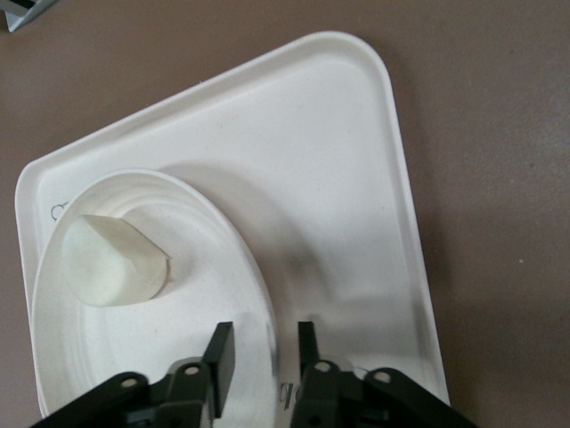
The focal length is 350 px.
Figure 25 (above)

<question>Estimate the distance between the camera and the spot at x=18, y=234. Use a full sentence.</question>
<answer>The spot at x=18, y=234 is at a depth of 30.6 cm.</answer>
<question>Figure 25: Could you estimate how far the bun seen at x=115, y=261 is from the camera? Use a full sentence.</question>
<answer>Looking through the camera, the bun seen at x=115, y=261 is about 18.4 cm away.</answer>
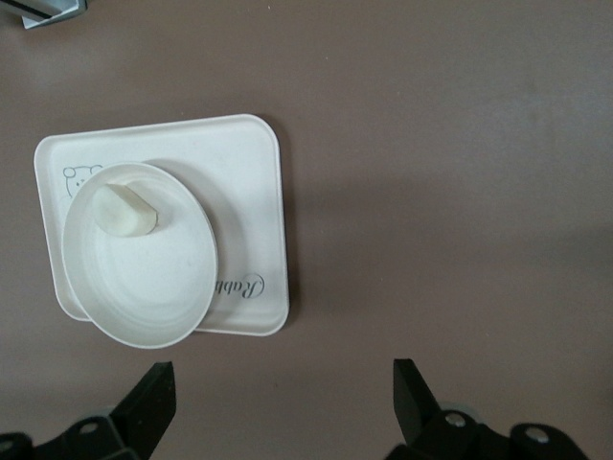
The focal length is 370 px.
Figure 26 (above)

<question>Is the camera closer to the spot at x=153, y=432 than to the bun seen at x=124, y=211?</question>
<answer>yep</answer>
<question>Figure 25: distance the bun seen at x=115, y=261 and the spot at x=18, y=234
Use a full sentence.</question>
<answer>Taking depth into account, the bun seen at x=115, y=261 and the spot at x=18, y=234 are 19.2 cm apart.</answer>
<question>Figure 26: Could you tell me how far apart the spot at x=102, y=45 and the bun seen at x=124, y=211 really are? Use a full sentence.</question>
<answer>The direct distance between the spot at x=102, y=45 and the bun seen at x=124, y=211 works out to 18.4 cm.</answer>
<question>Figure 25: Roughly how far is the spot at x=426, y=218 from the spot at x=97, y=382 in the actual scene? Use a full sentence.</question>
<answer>The segment joining the spot at x=426, y=218 and the spot at x=97, y=382 has a length of 24.5 cm.</answer>
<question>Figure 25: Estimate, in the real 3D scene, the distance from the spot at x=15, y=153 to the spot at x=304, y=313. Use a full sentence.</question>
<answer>Going straight from the spot at x=15, y=153 to the spot at x=304, y=313 covers 30.0 cm.</answer>
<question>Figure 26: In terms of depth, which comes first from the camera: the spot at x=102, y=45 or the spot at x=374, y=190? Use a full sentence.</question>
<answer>Measured from the camera, the closer of the spot at x=102, y=45 and the spot at x=374, y=190 is the spot at x=374, y=190.</answer>
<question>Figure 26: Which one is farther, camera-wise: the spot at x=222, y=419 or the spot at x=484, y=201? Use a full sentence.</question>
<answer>From the camera's viewpoint, the farther of the spot at x=222, y=419 and the spot at x=484, y=201 is the spot at x=222, y=419.</answer>
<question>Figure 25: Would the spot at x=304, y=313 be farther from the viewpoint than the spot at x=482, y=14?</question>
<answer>yep</answer>
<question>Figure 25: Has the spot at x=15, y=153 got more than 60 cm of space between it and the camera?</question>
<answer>nope</answer>
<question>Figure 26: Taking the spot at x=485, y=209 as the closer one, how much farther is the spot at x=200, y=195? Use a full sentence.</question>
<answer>The camera's distance to the spot at x=200, y=195 is greater than its distance to the spot at x=485, y=209 by 7.4 cm.</answer>
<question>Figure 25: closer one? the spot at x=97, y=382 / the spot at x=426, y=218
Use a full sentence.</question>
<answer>Between the spot at x=97, y=382 and the spot at x=426, y=218, the lens is nearest to the spot at x=426, y=218.</answer>
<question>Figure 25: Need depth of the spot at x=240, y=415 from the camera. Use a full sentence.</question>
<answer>The range from the camera to the spot at x=240, y=415 is 18.8 cm.</answer>
